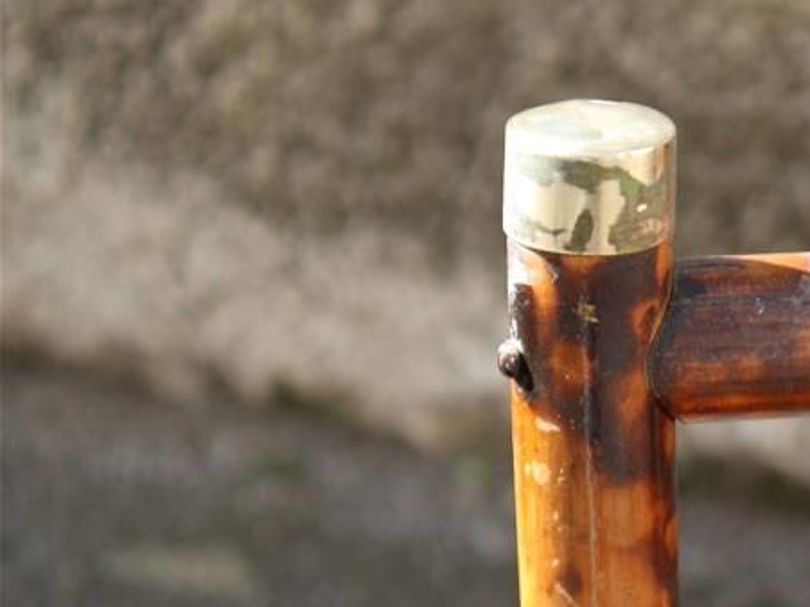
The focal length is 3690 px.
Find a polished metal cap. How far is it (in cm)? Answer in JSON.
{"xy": [589, 178], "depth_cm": 58.6}
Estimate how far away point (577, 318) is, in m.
0.60
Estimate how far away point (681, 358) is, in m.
0.61
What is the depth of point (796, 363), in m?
0.62
